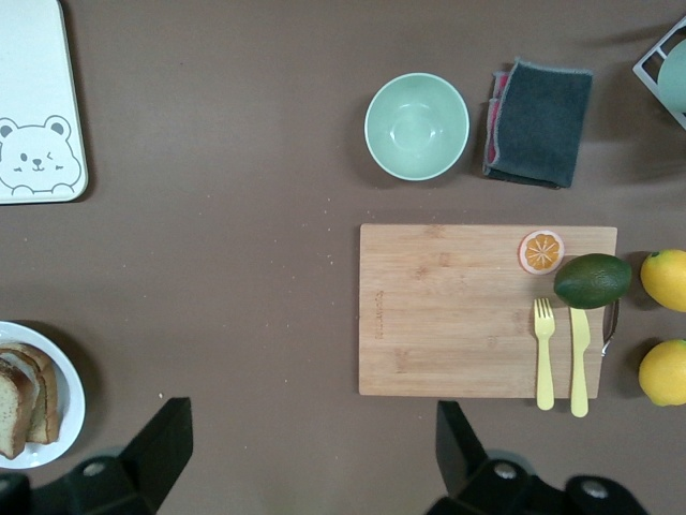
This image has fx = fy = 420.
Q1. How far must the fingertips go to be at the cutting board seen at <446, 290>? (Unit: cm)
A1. 41 cm

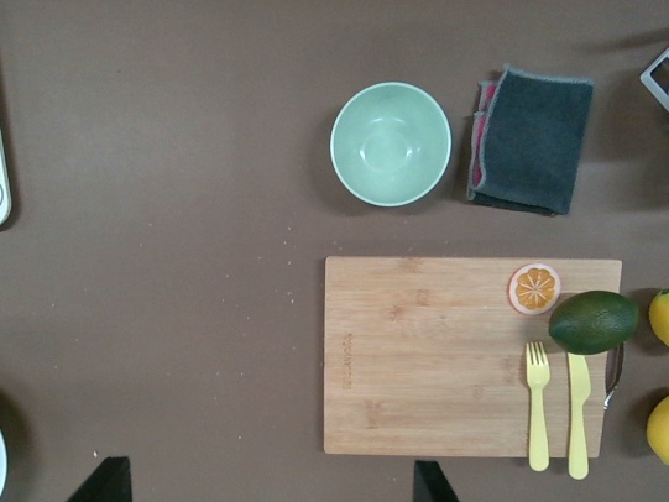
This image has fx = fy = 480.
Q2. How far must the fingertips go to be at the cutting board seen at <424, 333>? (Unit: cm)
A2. 41 cm

